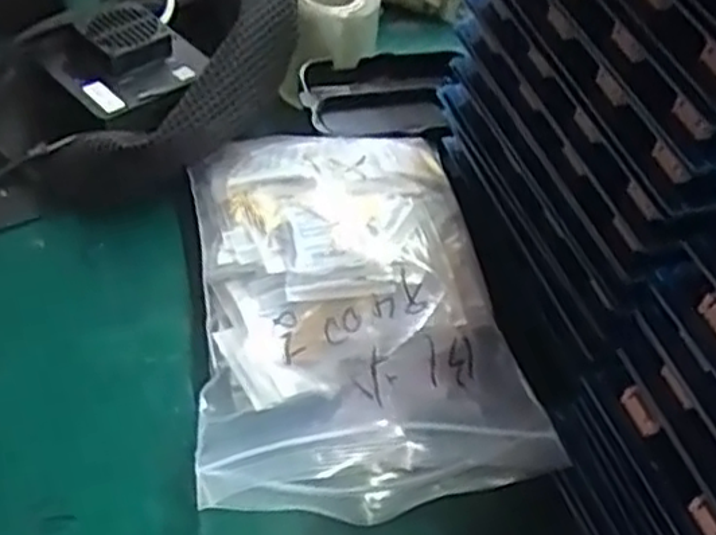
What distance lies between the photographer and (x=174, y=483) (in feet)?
1.15

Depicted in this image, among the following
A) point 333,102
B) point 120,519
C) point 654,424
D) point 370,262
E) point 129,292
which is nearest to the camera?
point 654,424

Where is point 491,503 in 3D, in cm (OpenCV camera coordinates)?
(5.2, 9.2, 34.0)

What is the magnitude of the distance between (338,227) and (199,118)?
0.10 m

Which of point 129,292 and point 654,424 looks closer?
point 654,424

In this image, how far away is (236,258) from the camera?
402 mm

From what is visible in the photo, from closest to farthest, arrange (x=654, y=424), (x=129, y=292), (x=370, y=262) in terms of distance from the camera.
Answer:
(x=654, y=424) → (x=370, y=262) → (x=129, y=292)

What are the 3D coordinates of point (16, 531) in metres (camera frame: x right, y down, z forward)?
(-0.134, 0.104, 0.341)

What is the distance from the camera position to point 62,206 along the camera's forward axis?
455mm

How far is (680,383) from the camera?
276 millimetres

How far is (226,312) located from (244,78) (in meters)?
0.13

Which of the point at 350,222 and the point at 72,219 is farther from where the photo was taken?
the point at 72,219

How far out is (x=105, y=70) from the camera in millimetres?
485

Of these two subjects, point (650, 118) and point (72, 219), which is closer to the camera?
point (650, 118)

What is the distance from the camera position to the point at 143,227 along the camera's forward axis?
439 mm

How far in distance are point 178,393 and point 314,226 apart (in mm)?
95

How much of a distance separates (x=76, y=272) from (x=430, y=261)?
183 millimetres

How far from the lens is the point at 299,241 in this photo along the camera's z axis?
1.271 feet

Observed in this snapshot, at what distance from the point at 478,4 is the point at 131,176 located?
0.636 feet

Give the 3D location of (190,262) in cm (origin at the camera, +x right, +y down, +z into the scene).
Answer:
(-8.2, -0.2, 42.4)

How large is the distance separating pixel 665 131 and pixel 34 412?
0.939ft

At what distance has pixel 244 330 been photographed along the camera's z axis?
37.6 centimetres

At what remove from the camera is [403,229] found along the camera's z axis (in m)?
0.40
